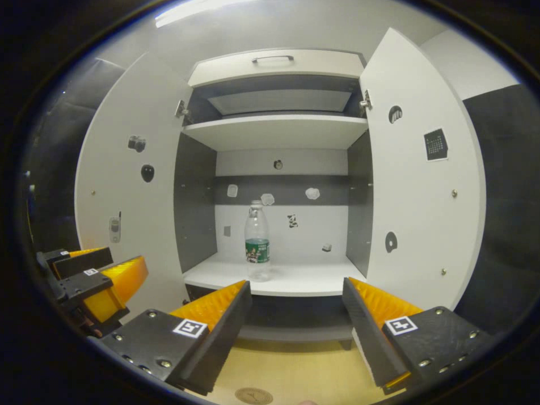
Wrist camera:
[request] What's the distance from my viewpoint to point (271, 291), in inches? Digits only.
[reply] 14.5
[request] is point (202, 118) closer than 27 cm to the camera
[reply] no
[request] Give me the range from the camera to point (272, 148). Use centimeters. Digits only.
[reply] 64.8
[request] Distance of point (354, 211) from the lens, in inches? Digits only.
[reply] 20.9
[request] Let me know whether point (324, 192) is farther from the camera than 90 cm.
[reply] no
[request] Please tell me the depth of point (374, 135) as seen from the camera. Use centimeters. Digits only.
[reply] 31.7
